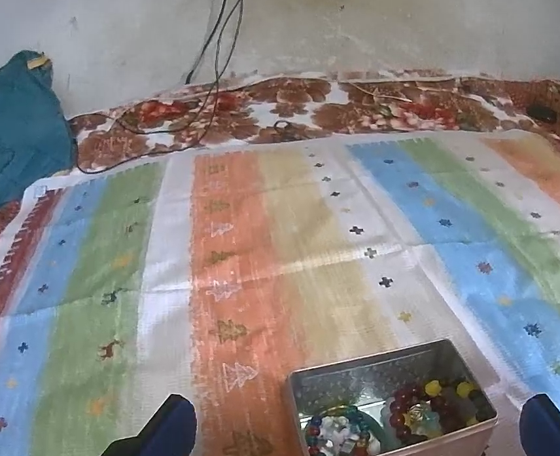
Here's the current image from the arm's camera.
In camera coordinates, the metal tin seen at (455, 441) has a depth of 23 cm.
The distance from the camera to the floral bedsheet seen at (363, 105) exceeds that to the striped cloth seen at (246, 262) by 47 cm.
The Euclidean distance from the striped cloth seen at (246, 262) to pixel (419, 69) measures 92 cm.
